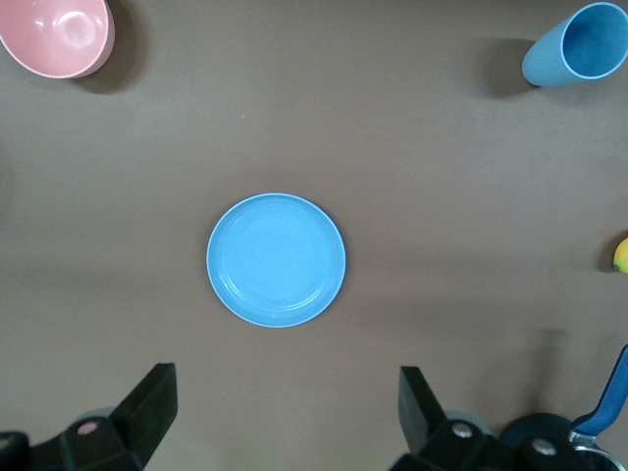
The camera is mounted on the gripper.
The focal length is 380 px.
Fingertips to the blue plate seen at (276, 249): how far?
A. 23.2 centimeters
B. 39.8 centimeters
B.
